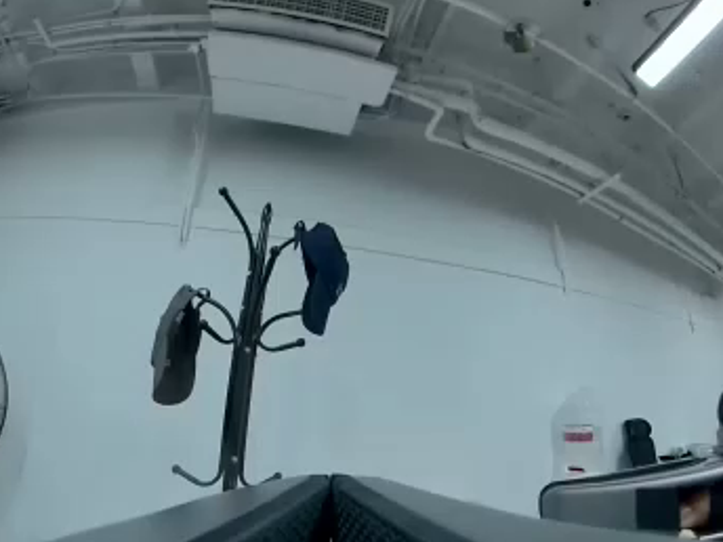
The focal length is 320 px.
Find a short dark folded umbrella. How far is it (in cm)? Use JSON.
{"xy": [177, 347], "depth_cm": 81.7}
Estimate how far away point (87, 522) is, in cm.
119.9
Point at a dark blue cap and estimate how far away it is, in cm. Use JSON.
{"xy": [320, 274], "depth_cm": 73.9}
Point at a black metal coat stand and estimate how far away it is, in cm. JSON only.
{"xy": [242, 400], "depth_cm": 71.7}
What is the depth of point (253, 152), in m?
1.915
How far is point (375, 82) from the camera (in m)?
1.531
